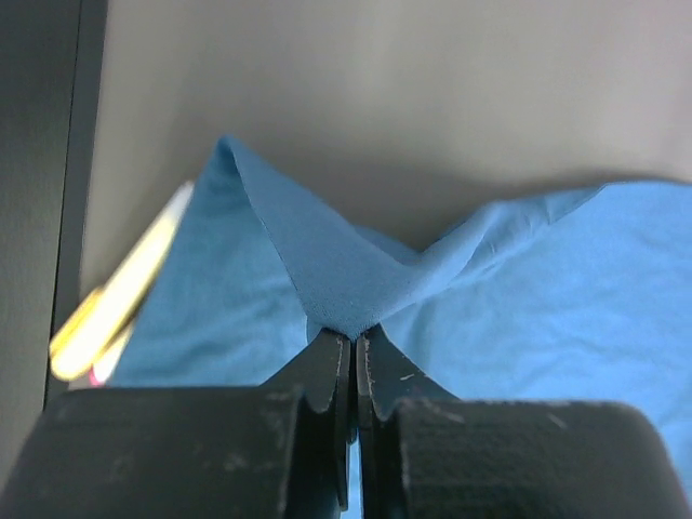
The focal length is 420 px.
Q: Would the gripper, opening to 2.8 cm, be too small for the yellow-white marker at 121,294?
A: nope
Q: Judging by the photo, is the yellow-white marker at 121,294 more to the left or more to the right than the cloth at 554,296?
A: left
